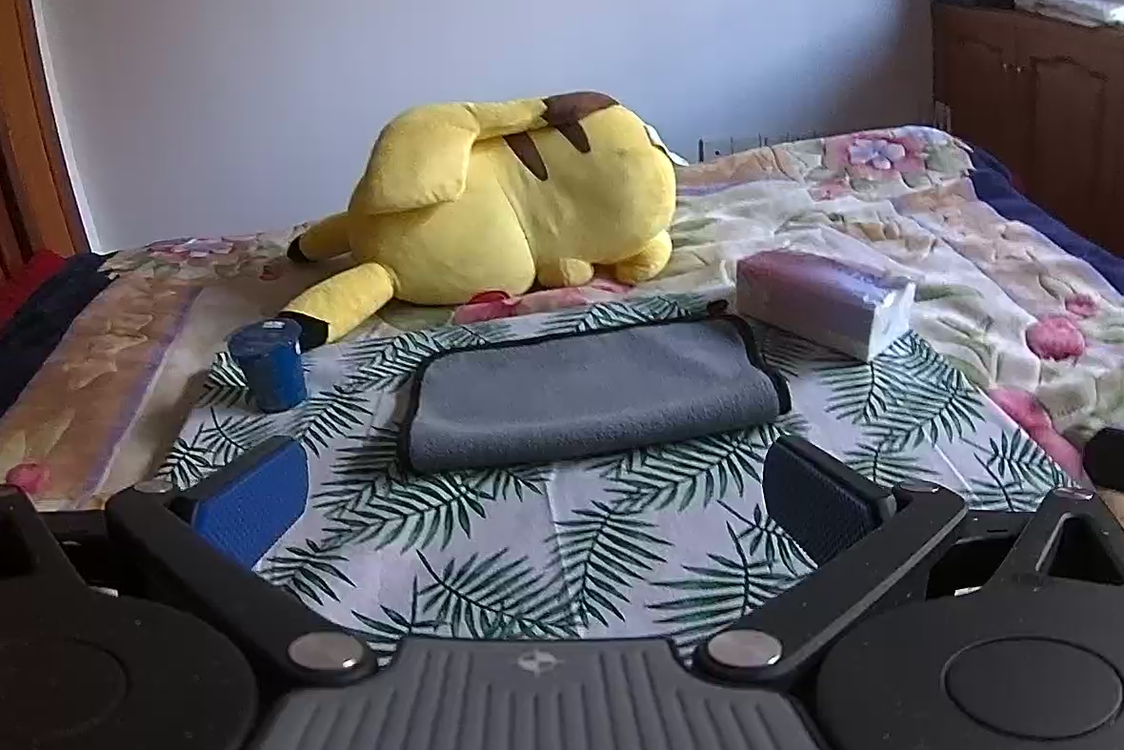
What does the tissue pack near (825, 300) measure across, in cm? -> Somewhere near 7.8 centimeters.
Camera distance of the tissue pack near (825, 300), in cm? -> Looks like 59.7 centimeters.
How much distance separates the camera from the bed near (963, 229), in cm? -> The depth is 85.2 centimeters.
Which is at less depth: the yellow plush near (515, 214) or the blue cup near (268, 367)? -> The closer one is the blue cup.
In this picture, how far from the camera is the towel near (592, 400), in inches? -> Maybe 22.1 inches.
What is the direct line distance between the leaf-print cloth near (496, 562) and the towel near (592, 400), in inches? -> Somewhere around 6.9 inches.
